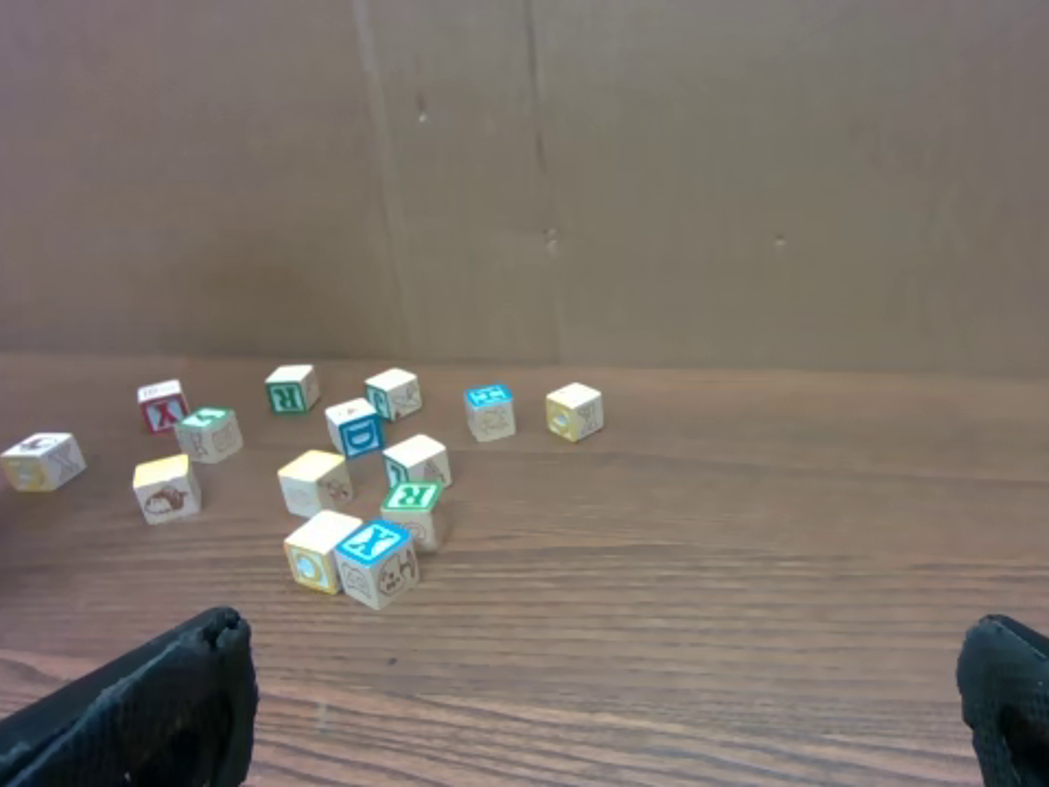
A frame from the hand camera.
- Which sits in front relative to the camera, the picture-face cube at (379, 569) or the small wooden cube at (44, 460)?
= picture-face cube
- How broad is the picture-face cube at (379, 569)? Use m. Roughly is fine. Leave out the unit.
= 0.04
- Work out how far the cream picture cube at (315, 482) is from the small wooden cube at (44, 460). Use m. Roughly is fine. Leave out the unit.
= 0.21
